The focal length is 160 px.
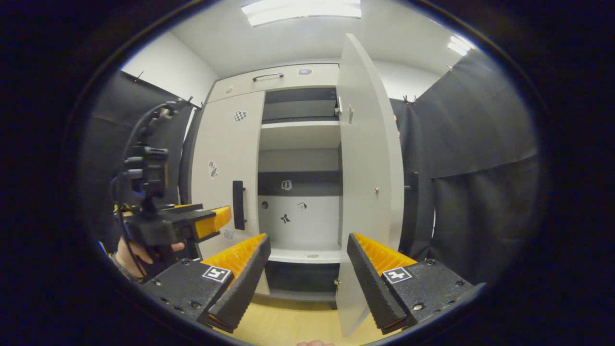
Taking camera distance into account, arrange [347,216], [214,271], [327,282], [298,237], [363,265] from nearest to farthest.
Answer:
1. [214,271]
2. [363,265]
3. [347,216]
4. [327,282]
5. [298,237]

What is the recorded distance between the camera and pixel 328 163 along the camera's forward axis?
0.692 m

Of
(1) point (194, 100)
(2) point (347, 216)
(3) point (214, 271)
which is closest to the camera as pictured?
(3) point (214, 271)

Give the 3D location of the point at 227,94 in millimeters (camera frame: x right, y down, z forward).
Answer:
(-296, -338, 427)

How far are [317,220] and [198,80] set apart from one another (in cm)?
171.6

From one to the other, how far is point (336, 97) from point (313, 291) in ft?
2.735

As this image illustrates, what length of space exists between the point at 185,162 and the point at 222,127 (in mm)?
695

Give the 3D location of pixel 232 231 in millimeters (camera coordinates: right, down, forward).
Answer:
(-219, 180, 378)

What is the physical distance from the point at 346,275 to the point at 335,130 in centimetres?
45.8

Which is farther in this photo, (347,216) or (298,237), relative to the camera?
(298,237)

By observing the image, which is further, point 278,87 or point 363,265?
point 278,87

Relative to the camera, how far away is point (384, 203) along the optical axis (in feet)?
0.470

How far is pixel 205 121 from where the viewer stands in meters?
0.420

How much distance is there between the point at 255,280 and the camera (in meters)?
0.085

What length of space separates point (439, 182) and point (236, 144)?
3.908 ft

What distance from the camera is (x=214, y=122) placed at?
1.367ft

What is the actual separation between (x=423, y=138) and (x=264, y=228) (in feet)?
4.222

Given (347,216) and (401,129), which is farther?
(401,129)

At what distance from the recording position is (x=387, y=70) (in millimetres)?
1100

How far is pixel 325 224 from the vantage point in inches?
26.49

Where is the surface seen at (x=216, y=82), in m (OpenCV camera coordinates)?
(-0.390, -0.454, 0.444)

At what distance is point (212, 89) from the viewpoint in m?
0.439

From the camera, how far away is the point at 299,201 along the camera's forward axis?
27.41 inches
